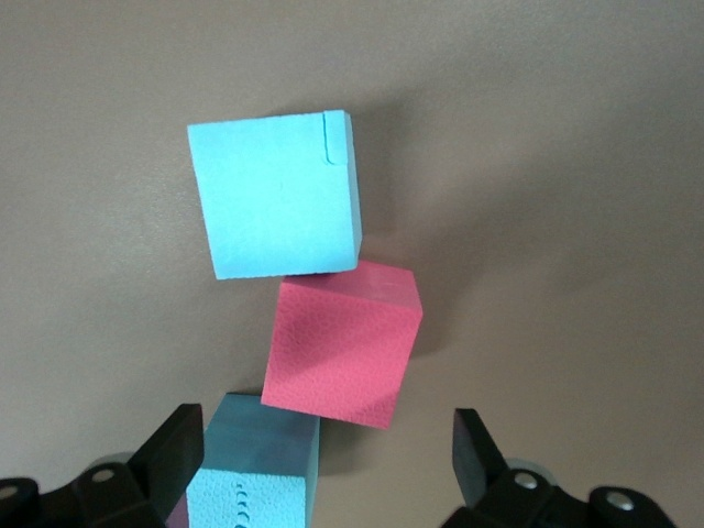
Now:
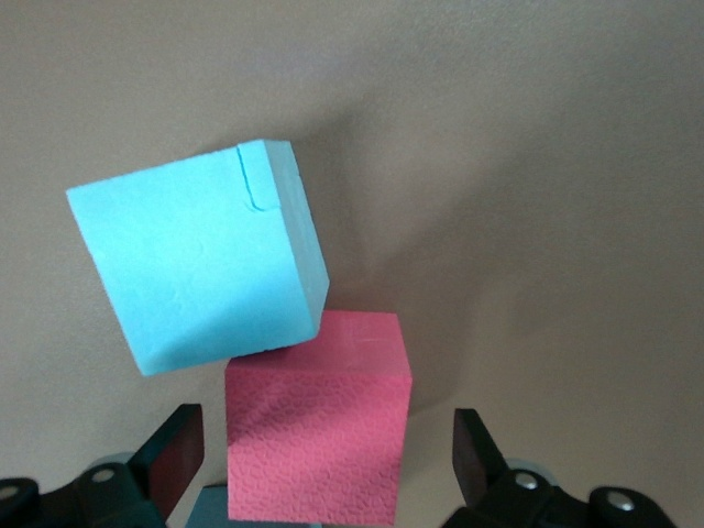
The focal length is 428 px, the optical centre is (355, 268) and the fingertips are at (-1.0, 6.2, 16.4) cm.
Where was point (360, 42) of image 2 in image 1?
[421, 42]
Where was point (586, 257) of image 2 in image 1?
[576, 248]
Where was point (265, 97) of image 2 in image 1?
[336, 75]
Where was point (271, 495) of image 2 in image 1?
[297, 389]
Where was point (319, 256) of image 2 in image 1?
[359, 212]
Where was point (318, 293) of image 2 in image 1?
[358, 237]
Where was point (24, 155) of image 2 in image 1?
[131, 92]
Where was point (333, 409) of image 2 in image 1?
[358, 327]
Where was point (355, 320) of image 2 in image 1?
[380, 270]
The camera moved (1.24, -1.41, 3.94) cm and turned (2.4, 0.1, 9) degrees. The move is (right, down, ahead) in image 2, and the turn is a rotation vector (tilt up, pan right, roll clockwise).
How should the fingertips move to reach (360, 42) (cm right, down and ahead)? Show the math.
Same point in image 1: (421, 42)
Lens distortion: small
Corrected for the turn = (421, 42) rotated by (-2.4, -0.1, -9) degrees = (385, 57)
Shift in x = 385 - 360 = 25 px
Pixels from centre = 385 - 355 = 30 px
Depth = (focal length * move right - pixels from centre * move ahead) / shift = (428 * 1.24 - 30 * 3.94) / 25 = (530.72 - 118.2) / 25 = 412.52 / 25 = 16.5 cm
Right of the camera = (x - centre x) * depth / focal length = (360 - 355) * 16.5 / 428 = 0.2 cm
Down from the camera = (y - centre y) * depth / focal length = (42 - 268) * 16.5 / 428 = -8.7 cm
Offset = (right, down, depth) - fingertips = (0.2, -8.7, 16.5) - (-1.0, 6.2, 16.4) = (1.2, -14.9, 0.1) cm
Between the fingers? no
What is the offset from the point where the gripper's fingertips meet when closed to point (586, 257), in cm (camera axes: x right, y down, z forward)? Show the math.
Same point in image 1: (576, 248)
Lens distortion: small
Corrected for the turn = (576, 248) rotated by (-2.4, -0.1, -9) degrees = (570, 232)
Shift in y = 232 - 257 = -25 px
Pixels from centre = 232 - 268 = -36 px
Depth = (focal length * move down - pixels from centre * move ahead) / shift = (428 * (-1.41) - (-36) * 3.94) / (-25) = (-603.48 - (-141.84)) / (-25) = -461.64 / (-25) = 18.5 cm
Right of the camera = (x - centre x) * depth / focal length = (586 - 355) * 18.5 / 428 = 10.0 cm
Down from the camera = (y - centre y) * depth / focal length = (257 - 268) * 18.5 / 428 = -0.5 cm
Offset = (right, down, depth) - fingertips = (10.0, -0.5, 18.5) - (-1.0, 6.2, 16.4) = (11.0, -6.7, 2.1) cm
Between the fingers? no
